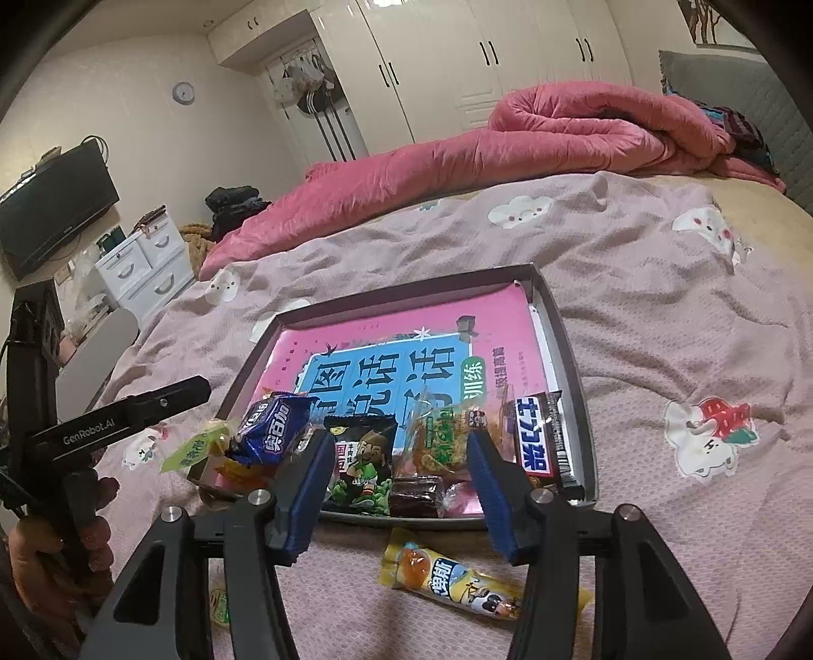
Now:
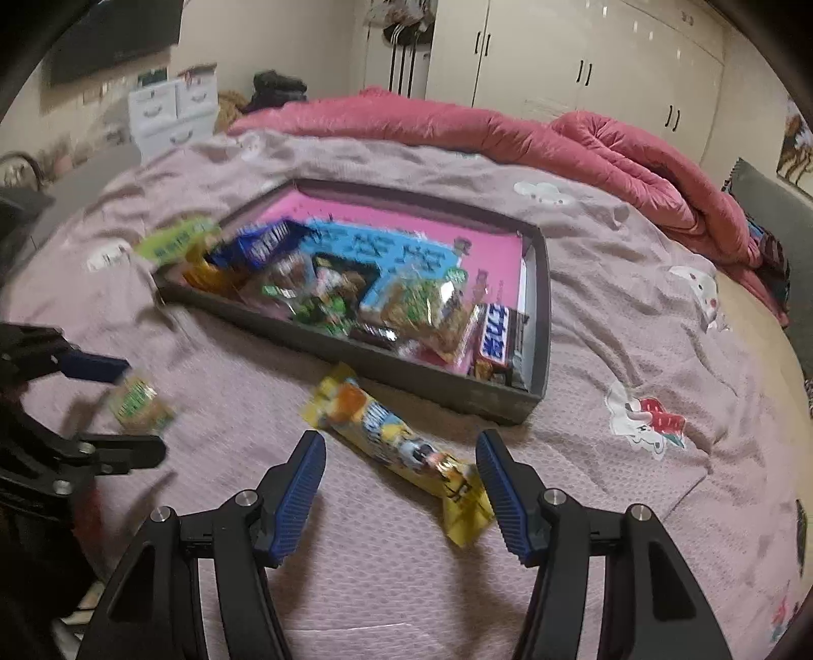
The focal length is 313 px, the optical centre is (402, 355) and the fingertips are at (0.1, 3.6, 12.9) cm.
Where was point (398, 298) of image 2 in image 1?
[423, 442]
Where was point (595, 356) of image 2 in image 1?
[641, 391]
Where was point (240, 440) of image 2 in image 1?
[332, 619]
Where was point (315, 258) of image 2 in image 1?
[328, 426]
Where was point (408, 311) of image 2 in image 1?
[437, 455]
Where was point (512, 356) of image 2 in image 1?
[556, 459]
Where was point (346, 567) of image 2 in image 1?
out of view
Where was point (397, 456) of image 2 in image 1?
[471, 609]
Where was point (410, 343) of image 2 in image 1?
[451, 489]
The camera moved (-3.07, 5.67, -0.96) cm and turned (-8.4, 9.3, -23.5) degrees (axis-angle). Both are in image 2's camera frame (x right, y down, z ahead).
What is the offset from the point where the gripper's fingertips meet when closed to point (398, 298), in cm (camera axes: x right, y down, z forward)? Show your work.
In image 1: (423, 442)
Lens distortion: small
Without the rotation = (423, 442) rotated by (8.4, -9.3, 23.5) degrees = (347, 387)
Shift in y = 387 - 298 = 89 px
Pixels from centre = 387 - 355 = 32 px
Depth = (focal length × move down - pixels from centre × move ahead) / shift = (313 × 5.67 - 32 × (-0.96)) / 89 = (1774.71 - (-30.72)) / 89 = 1805.43 / 89 = 20.3 cm
Right of the camera = (x - centre x) × depth / focal length = (398 - 402) × 20.3 / 313 = -0.3 cm
Down from the camera = (y - centre y) × depth / focal length = (298 - 355) × 20.3 / 313 = -3.7 cm
From the fingertips = (right, down, depth) - fingertips = (-0.3, -3.7, 20.3) - (0.1, 3.6, 12.9) = (-0.4, -7.3, 7.4) cm
Between the fingers? no
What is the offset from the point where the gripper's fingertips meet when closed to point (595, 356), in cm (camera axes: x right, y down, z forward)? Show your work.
In image 1: (641, 391)
Lens distortion: too large to triangulate
Estimated depth ≈ 21.2 cm
Right of the camera ≈ 15.1 cm
Down from the camera ≈ 0.1 cm
From the fingertips = (right, down, depth) - fingertips = (15.1, 0.1, 21.2) - (0.1, 3.6, 12.9) = (15.0, -3.5, 8.3) cm
Between the fingers? no
